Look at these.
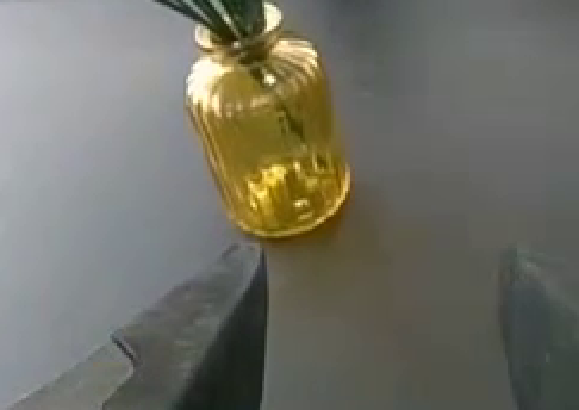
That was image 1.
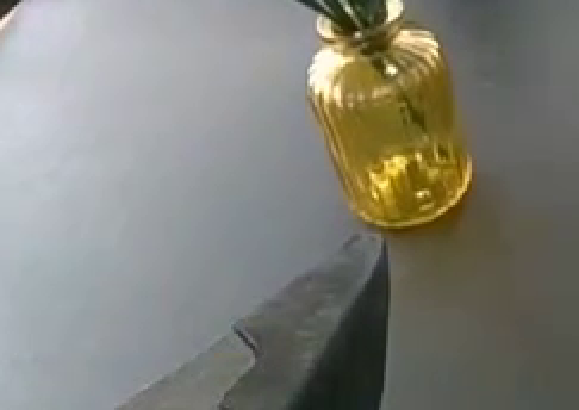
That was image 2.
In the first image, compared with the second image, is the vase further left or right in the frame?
Left

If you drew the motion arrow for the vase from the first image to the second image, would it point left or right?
Right

